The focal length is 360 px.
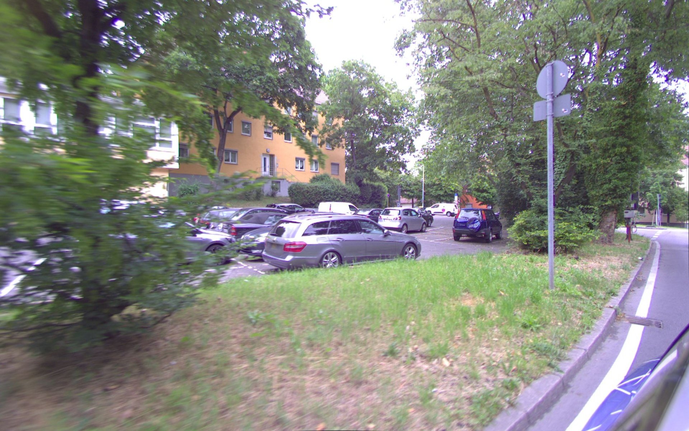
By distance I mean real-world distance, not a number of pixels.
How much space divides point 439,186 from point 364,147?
22.6 metres

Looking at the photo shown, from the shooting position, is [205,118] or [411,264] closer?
[205,118]

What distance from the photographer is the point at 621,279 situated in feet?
23.8

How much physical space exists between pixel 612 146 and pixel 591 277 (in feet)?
30.6

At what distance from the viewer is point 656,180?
155 feet

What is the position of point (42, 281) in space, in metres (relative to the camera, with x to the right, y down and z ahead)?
(-6.47, 1.47, 7.75)

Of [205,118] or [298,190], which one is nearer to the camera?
[205,118]

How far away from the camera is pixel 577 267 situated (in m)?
8.45

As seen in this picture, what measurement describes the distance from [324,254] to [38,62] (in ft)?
24.2

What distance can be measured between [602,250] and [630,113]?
17.0 ft

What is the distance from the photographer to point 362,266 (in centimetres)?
804

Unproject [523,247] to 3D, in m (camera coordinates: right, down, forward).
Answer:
(5.69, 1.08, 11.04)

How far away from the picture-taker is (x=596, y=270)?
800 centimetres

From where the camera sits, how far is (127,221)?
2.74m

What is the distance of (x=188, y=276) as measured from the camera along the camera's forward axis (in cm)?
843

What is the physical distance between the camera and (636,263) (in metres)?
9.53

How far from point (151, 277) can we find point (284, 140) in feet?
96.6

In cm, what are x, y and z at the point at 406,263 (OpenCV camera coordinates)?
(152, 115, 814)

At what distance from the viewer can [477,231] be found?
16953 mm

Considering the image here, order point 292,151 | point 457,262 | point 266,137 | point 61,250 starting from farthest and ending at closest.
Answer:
point 292,151 → point 266,137 → point 457,262 → point 61,250

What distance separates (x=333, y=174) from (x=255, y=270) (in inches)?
1301

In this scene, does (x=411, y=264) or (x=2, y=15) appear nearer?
(x=2, y=15)

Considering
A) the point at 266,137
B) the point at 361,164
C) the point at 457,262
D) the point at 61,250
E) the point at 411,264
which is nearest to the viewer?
the point at 61,250
